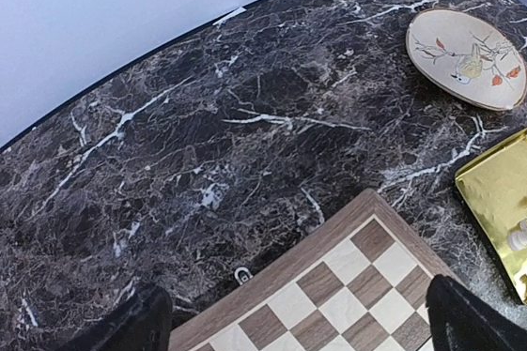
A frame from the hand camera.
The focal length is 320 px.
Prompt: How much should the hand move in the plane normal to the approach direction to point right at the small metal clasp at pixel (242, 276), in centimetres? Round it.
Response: Left 5 centimeters, down 15 centimeters.

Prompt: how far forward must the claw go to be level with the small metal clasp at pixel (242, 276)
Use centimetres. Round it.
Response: 14 centimeters.

